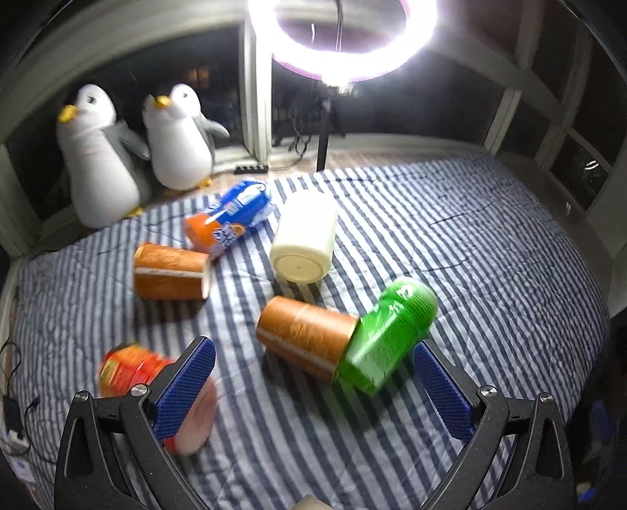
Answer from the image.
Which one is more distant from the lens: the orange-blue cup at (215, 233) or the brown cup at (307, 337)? The orange-blue cup
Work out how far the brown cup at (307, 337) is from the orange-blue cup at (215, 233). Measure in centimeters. Around 17.5 cm
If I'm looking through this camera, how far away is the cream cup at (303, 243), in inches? Around 10.2 in
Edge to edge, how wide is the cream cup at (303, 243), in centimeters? Around 6.7 cm
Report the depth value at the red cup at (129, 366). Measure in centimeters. Around 15.0 cm
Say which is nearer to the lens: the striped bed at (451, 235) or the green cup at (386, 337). The green cup
